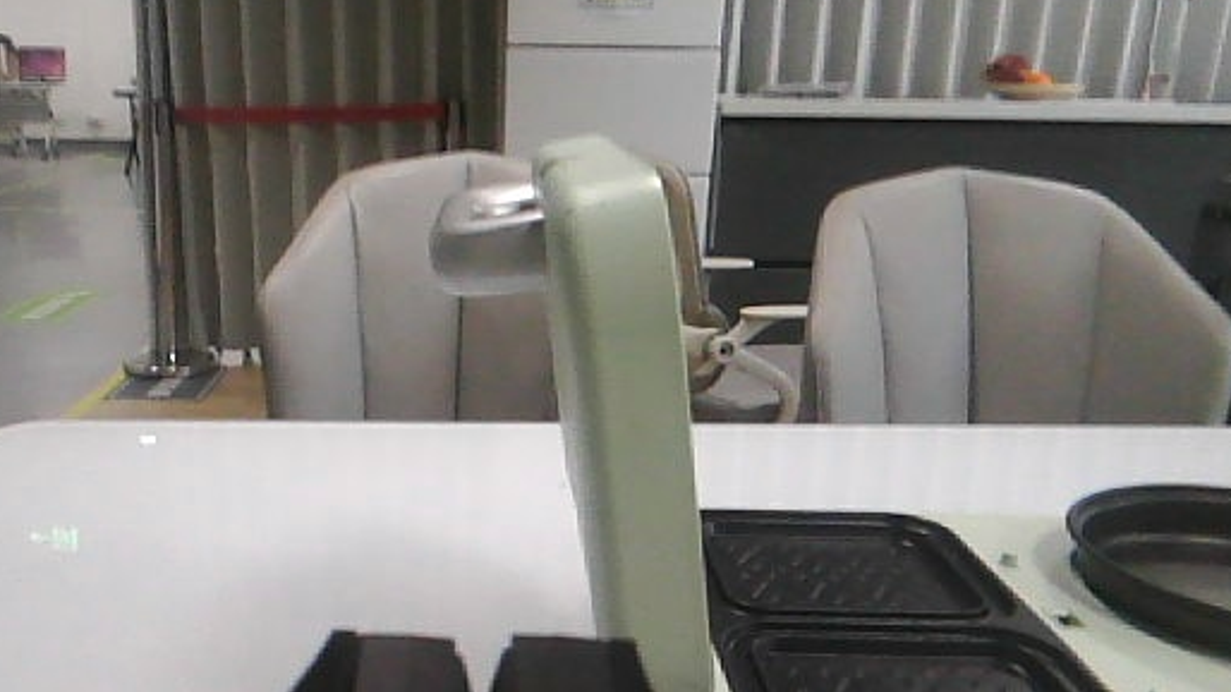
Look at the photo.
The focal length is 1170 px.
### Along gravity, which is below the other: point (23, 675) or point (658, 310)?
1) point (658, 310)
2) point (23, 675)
2

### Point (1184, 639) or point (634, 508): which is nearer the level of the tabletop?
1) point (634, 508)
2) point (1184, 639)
2

